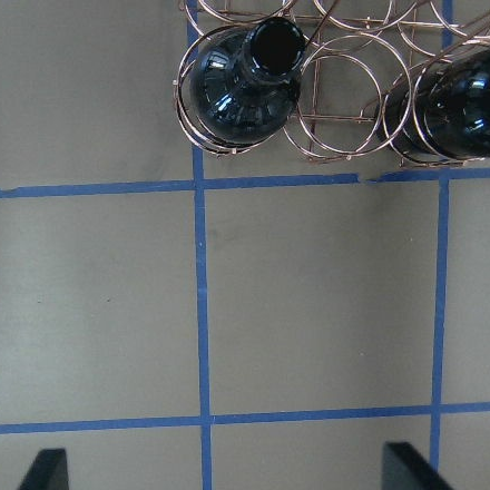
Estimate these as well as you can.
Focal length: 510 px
What's the lateral misalignment of the bottle at (x=245, y=71) relative to the jaws (centimetres)?
Right 2 cm
Along the approach axis only, how far from the fingertips to the bottle at (x=245, y=71) (centimetres)?
Approx. 11 cm
need the TCP aimed at the bottle at (x=245, y=71), camera frame up or down?
Up
